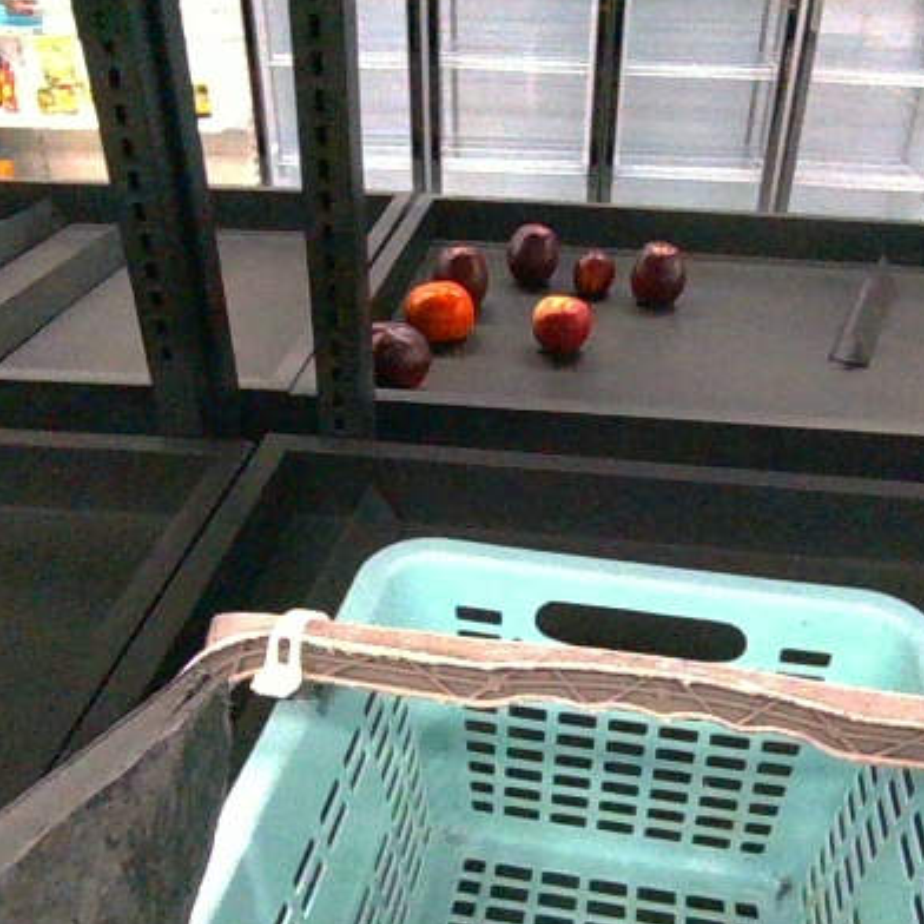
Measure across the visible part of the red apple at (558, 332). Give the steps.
True span ≈ 7.6 cm
Edge pixels: (551, 354), (569, 299)
Span in pixels = √((569 - 551)² + (354 - 299)²) = 58 px
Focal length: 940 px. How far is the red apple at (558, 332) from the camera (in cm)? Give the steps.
Distance = focal length · true span / span in pixels = 940 · 7.6 / 58 = 123.2 cm
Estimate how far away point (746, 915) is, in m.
0.524
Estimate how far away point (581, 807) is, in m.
0.533
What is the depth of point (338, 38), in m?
0.668
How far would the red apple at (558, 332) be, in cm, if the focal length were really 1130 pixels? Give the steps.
Distance = focal length · true span / span in pixels = 1130 · 7.6 / 58 = 148.1 cm
